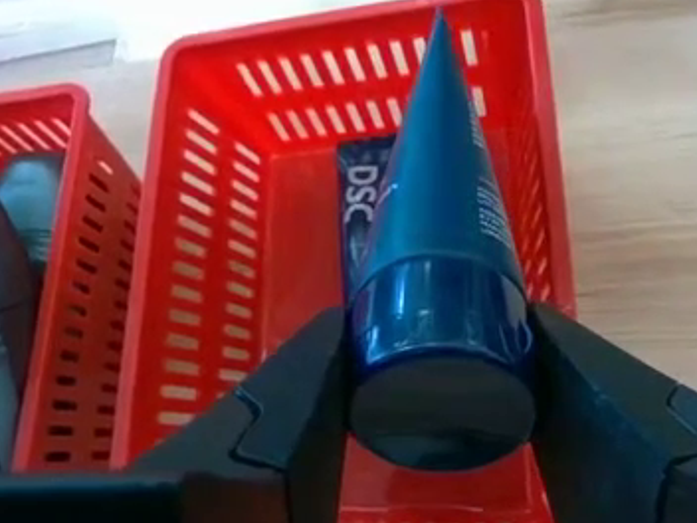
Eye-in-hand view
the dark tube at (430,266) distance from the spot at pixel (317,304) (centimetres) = 12.8
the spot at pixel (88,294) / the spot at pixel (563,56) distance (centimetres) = 17.6
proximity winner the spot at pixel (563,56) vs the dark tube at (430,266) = dark tube at (430,266)
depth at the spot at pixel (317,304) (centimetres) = 21.9
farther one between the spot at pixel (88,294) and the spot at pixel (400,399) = spot at pixel (88,294)
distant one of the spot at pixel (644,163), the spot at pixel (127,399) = spot at pixel (644,163)
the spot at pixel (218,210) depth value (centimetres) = 20.9
